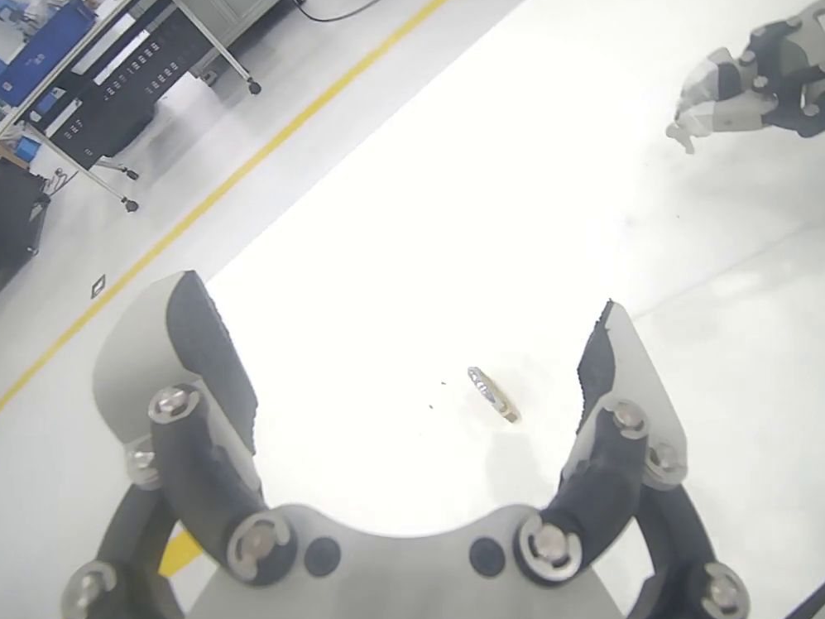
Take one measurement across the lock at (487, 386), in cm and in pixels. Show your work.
Actual size ≈ 5.6 cm
Opposite edges: (470, 366), (515, 421)
Size in pixels = √((515 - 470)² + (421 - 366)²) = 71 px
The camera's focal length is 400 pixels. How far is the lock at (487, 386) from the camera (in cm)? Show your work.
Depth = focal length × actual size / size in pixels = 400 × 5.6 / 71 = 31.5 cm
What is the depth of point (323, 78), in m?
2.056
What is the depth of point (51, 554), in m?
1.535
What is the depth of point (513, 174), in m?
0.418
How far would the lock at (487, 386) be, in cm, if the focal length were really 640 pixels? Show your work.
Depth = focal length × actual size / size in pixels = 640 × 5.6 / 71 = 50.5 cm
